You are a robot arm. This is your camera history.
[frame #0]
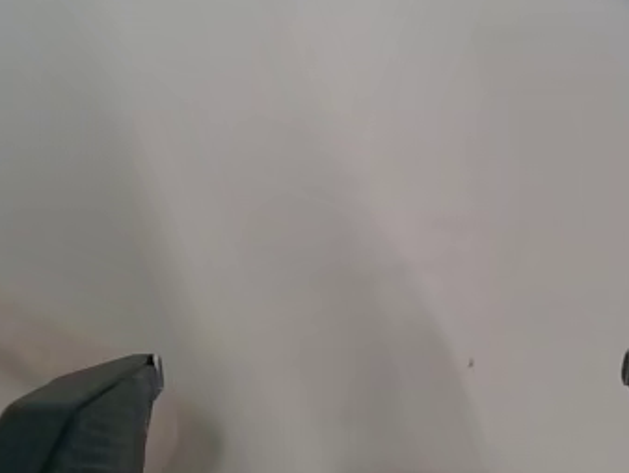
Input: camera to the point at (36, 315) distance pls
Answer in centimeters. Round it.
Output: Roughly 17 centimeters.
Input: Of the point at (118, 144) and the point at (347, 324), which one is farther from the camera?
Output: The point at (118, 144).
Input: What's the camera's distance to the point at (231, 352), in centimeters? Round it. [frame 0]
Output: Roughly 16 centimeters.
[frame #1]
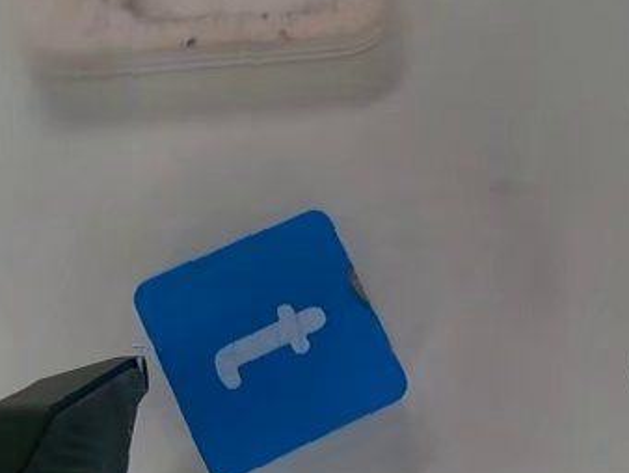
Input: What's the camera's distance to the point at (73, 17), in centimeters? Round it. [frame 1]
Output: Roughly 12 centimeters.
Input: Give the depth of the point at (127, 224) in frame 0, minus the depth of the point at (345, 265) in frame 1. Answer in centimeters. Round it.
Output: 7 centimeters.
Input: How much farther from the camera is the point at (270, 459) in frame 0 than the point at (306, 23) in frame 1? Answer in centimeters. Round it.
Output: 3 centimeters.
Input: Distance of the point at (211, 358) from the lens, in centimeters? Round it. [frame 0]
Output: Roughly 16 centimeters.
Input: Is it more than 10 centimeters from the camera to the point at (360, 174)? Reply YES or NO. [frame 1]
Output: YES.
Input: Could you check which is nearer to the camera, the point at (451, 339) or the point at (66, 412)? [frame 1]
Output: The point at (66, 412).
